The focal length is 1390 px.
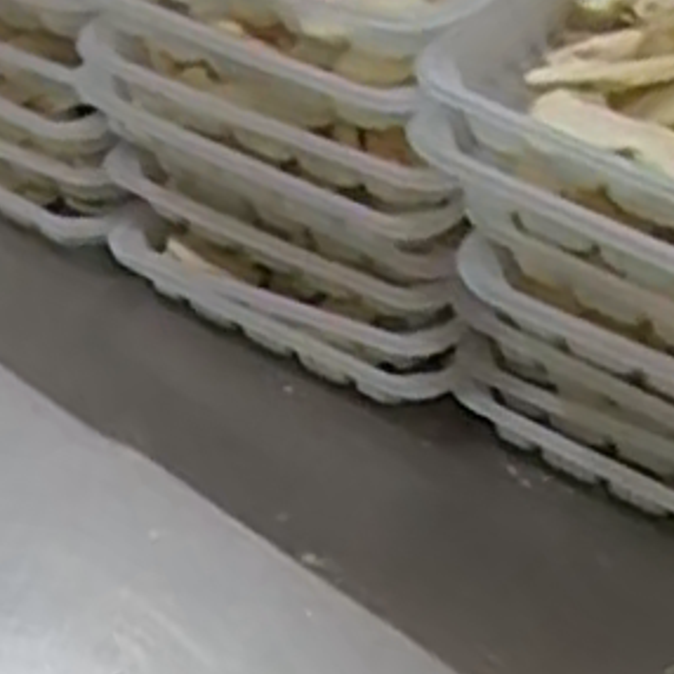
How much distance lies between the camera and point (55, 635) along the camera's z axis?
1.446 feet

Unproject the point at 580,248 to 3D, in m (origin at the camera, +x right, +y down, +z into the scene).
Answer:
(0.072, -0.026, 0.409)

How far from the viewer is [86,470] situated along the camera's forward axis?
50.0 cm

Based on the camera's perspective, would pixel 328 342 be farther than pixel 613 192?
Yes

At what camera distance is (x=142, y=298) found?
576 millimetres

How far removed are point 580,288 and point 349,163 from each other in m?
0.091

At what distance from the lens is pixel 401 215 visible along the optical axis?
0.469 metres

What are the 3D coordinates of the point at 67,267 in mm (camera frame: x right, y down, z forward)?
(-114, -29, 587)

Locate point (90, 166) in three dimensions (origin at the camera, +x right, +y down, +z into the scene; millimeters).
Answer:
(-100, -69, 561)

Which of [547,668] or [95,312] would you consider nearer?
[547,668]

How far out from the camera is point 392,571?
48.0cm

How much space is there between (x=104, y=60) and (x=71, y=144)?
3.23 inches

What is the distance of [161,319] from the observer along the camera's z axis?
0.569m

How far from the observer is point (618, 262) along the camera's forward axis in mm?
405

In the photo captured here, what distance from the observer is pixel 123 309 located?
0.571 metres

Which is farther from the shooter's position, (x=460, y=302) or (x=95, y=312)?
(x=95, y=312)

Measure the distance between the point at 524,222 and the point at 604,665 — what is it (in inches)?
5.85

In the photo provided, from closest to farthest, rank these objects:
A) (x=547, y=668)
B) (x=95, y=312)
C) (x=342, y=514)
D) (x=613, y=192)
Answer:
1. (x=613, y=192)
2. (x=547, y=668)
3. (x=342, y=514)
4. (x=95, y=312)

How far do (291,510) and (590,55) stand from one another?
18.9 centimetres

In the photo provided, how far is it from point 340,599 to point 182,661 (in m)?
0.058

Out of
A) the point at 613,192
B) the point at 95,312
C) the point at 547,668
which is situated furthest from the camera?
the point at 95,312

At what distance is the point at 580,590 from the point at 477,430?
0.077 metres

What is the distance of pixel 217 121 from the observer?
48.3 centimetres
